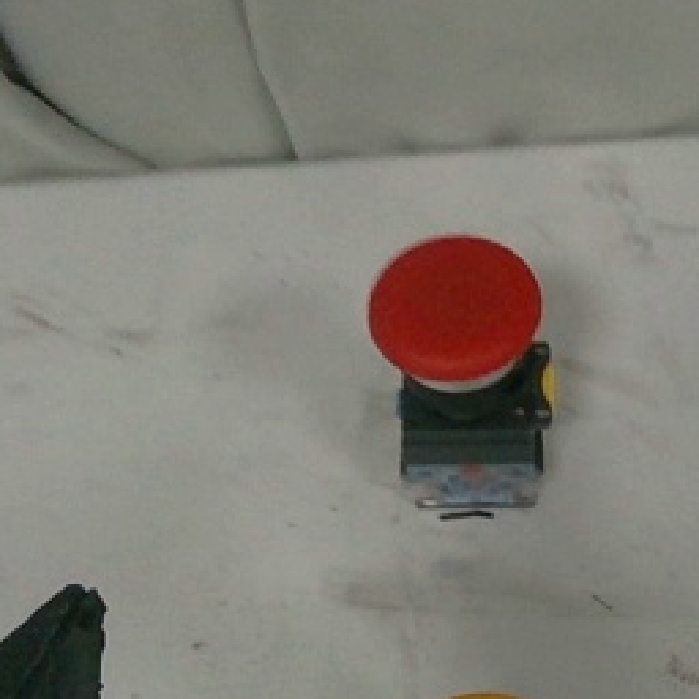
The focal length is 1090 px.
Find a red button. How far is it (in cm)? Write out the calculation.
Position in the image: (454, 312)
Endpoints: (369, 308), (539, 308)
Size in pixels = 539 − 369 = 170 px
Physical size ≈ 3.7 cm
Depth = focal length × physical size ÷ size in pixels = 1090 × 3.7 ÷ 170 = 23.7 cm
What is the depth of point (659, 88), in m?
0.33
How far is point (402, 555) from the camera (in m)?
0.29
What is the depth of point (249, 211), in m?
0.36
